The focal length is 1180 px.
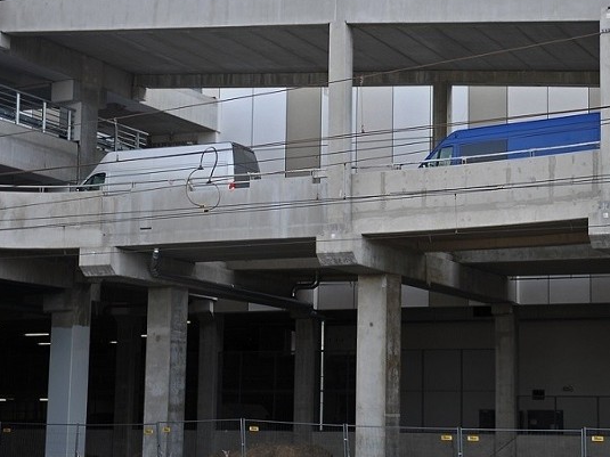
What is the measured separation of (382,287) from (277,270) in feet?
32.4

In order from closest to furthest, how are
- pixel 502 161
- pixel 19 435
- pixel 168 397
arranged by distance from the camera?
1. pixel 502 161
2. pixel 168 397
3. pixel 19 435

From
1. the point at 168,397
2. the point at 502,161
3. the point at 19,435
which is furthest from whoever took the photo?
the point at 19,435

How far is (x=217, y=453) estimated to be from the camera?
3815 centimetres

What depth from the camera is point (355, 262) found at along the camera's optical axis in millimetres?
32112

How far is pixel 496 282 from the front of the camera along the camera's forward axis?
42815 mm

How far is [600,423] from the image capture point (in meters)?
46.5

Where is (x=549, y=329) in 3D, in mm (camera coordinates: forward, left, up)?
(48203, -10027, -4178)

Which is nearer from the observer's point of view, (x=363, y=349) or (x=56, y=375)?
(x=363, y=349)

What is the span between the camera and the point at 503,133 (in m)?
32.1

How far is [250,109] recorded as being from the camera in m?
50.6

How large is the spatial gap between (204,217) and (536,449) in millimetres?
15648

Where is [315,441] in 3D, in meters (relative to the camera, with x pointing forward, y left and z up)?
(45.65, -0.40, -8.20)

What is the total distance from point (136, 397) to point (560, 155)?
31396 mm

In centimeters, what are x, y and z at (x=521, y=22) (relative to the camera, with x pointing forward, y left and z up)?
(3091, -572, 545)

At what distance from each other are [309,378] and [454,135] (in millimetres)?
17363

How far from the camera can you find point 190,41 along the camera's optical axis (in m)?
36.7

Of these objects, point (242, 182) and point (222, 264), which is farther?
point (222, 264)

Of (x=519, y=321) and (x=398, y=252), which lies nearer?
(x=398, y=252)

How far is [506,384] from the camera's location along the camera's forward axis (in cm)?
4392

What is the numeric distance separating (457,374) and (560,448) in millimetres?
8906

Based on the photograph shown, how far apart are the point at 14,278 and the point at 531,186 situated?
17.4 meters

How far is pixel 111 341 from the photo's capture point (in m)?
59.8
